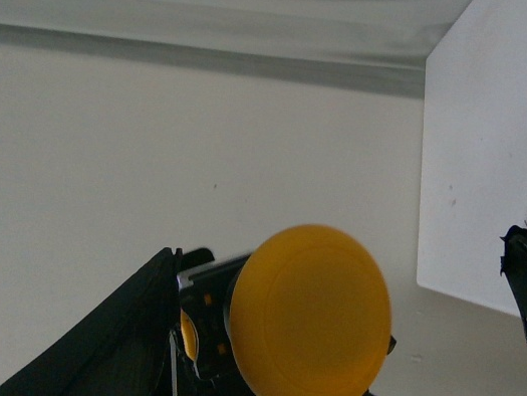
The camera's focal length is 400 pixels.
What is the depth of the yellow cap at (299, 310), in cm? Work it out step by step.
True size ≈ 3.2 cm
Opposite edges: (230, 310), (389, 310)
Size in the image = 389 - 230 = 159 px
Depth = focal length * true size / size in the image = 400 * 3.2 / 159 = 8.1 cm
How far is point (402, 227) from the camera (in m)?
0.818
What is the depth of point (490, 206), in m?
0.543
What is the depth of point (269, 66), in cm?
85.1
